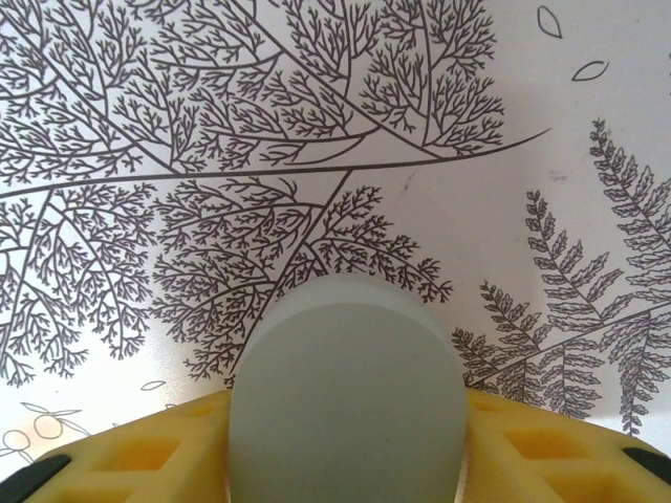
What's the camera's distance to the spot at (82, 227)? Answer: 8.5 cm
which is nearer, the spot at (105, 375) or the pale rounded case near (346, 398) Answer: the pale rounded case near (346, 398)
At what distance from the camera does the spot at (617, 16) appear? Answer: 7.5 cm
Tell me the distance between the camera and the spot at (231, 225). Answer: 8.5 cm
distance camera the spot at (562, 234) Answer: 8.5 cm
Guess how far the spot at (253, 429) is from the lens. Answer: 7.1 cm
What's the depth to the spot at (213, 48)? Answer: 7.7 cm
What is the distance between the spot at (82, 227) and the pale rounded case near (346, 398), measured point to point? Answer: 6.5 cm
